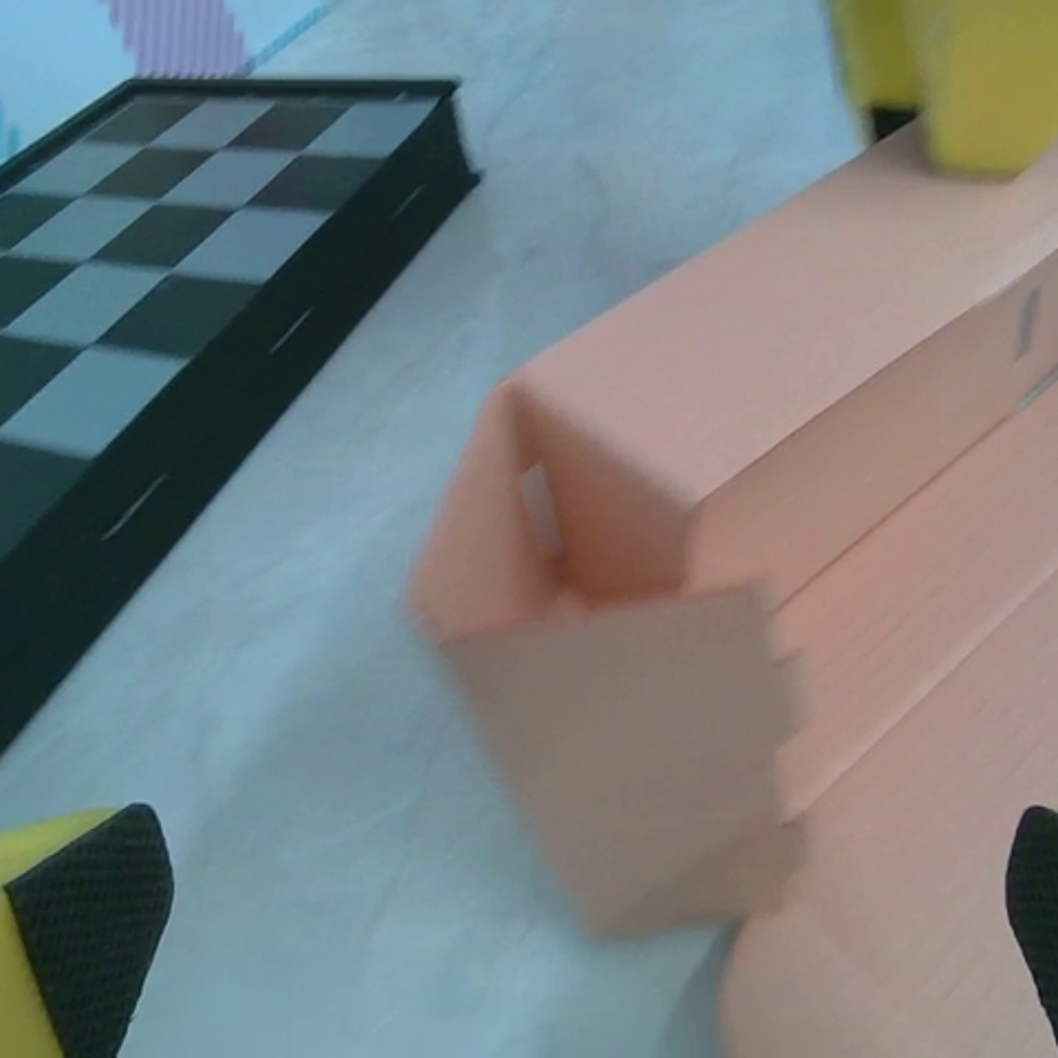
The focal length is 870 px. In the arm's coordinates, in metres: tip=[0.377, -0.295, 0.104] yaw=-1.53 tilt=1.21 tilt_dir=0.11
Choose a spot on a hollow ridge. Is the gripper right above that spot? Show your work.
Hollow ridge: pixel (816, 331)
Where the gripper would land: (666, 1045)
Error right in the image ≈ 0.036 m
Error up in the image ≈ 0.066 m
Image right, in the arm's axes = (cos(yaw), sin(yaw)) = (cos(-1.53), sin(-1.53)) = (0.041, -0.999)
Image up, in the arm's axes = (-sin(yaw), cos(yaw)) = (0.999, 0.041)
Move = error right × image right + error up × image up = 0.036 × (0.041, -0.999) + 0.066 × (0.999, 0.041) = (0.067, -0.033) m
Target = tip + move = (0.377, -0.295) + (0.067, -0.033) = (0.444, -0.328) m
Distance to move = √(0.067² + (-0.033)²) = 0.075 m
Lined up (within 0.02 m)? 0.075 ≥ 0.02, so no
